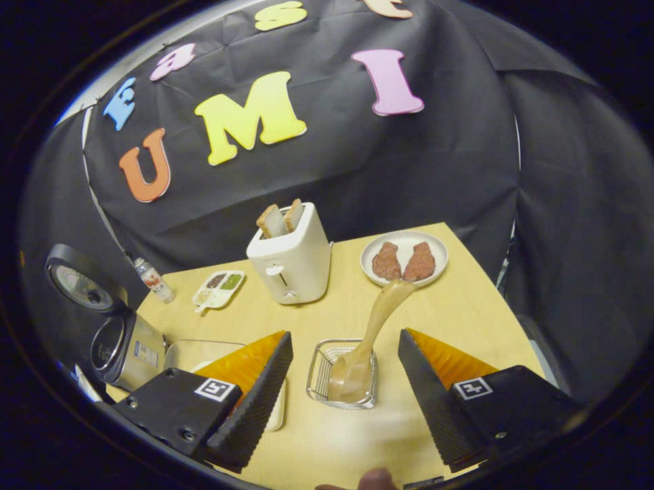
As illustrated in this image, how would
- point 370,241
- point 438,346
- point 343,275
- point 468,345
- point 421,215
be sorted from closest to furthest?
point 438,346 < point 468,345 < point 343,275 < point 370,241 < point 421,215

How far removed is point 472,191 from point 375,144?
41.7cm

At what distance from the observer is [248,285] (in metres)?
0.603

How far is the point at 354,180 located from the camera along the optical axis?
2.354 feet

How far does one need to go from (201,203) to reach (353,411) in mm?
886

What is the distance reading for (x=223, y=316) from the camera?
1.660 feet

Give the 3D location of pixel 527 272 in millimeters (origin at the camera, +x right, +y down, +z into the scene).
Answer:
(856, 130, 644)

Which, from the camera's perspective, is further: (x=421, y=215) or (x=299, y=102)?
(x=421, y=215)

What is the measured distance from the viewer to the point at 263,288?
1.879 feet

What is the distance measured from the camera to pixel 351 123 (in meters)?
0.616

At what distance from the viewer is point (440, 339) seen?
301mm

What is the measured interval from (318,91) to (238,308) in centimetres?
79.1

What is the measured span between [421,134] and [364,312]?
0.655m

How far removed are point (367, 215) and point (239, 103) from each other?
68.2 cm

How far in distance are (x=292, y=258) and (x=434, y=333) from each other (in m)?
0.302

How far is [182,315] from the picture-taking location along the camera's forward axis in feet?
1.790

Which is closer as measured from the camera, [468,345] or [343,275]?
[468,345]

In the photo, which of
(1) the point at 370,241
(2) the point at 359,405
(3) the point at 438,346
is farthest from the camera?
(1) the point at 370,241

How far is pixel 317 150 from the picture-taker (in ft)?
2.202

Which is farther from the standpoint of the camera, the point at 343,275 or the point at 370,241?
the point at 370,241

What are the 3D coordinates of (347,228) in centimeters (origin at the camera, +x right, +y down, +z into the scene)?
(7.6, -7.0, 81.2)

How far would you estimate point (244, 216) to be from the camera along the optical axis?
0.793 m

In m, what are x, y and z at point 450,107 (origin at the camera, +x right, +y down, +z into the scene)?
(0.414, -0.552, 0.528)
